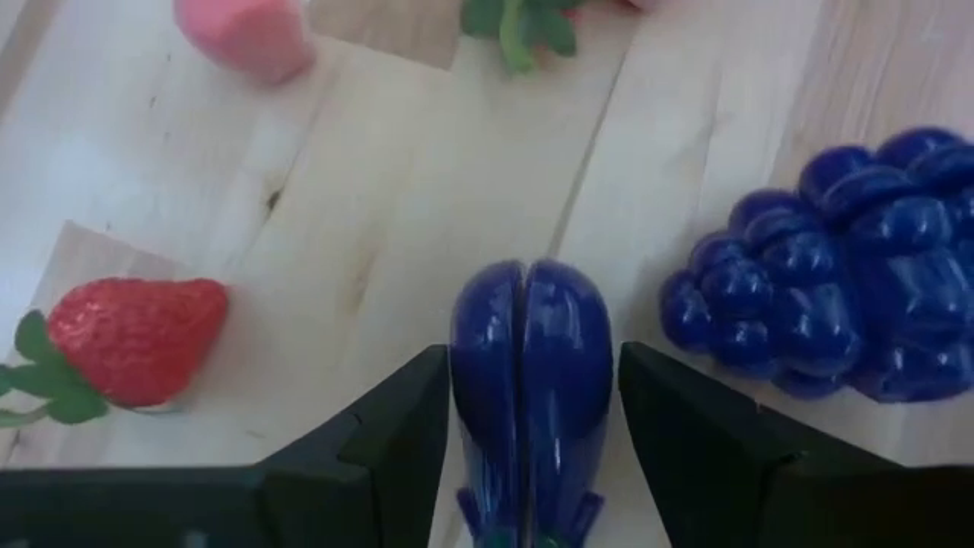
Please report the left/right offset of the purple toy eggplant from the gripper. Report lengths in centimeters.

left 0.3

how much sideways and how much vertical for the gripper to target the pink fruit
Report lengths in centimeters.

left 6.9, up 6.8

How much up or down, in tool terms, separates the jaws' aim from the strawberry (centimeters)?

up 0.5

